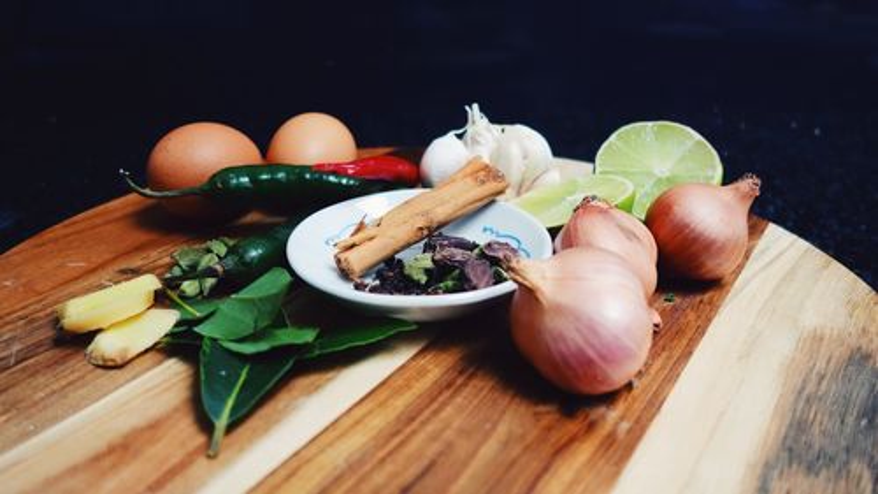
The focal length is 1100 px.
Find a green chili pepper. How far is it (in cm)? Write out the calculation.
Pixel: (271, 187)
Edges: (130, 187), (397, 187)
Size in the image = 397 - 130 = 267 px
True size ≈ 11.7 cm
Distance from the camera = focal length * true size / size in the image = 1100 * 11.7 / 267 = 48.2 cm
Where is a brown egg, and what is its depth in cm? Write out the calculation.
Pixel: (197, 164)
Edges: (153, 188), (243, 134)
Size in the image = sqrt((243 - 153)^2 + (188 - 134)^2) = 105 px
True size ≈ 4.6 cm
Distance from the camera = focal length * true size / size in the image = 1100 * 4.6 / 105 = 48.2 cm
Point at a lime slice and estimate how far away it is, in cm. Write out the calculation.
Pixel: (657, 159)
Edges: (596, 159), (719, 159)
Size in the image = 719 - 596 = 123 px
True size ≈ 5.4 cm
Distance from the camera = focal length * true size / size in the image = 1100 * 5.4 / 123 = 48.3 cm
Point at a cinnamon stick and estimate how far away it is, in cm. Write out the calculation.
Pixel: (418, 217)
Edges: (336, 264), (499, 171)
Size in the image = sqrt((499 - 336)^2 + (264 - 171)^2) = 188 px
True size ≈ 7.5 cm
Distance from the camera = focal length * true size / size in the image = 1100 * 7.5 / 188 = 43.9 cm
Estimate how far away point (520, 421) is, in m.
0.358
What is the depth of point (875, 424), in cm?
35.9
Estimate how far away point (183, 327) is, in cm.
39.4
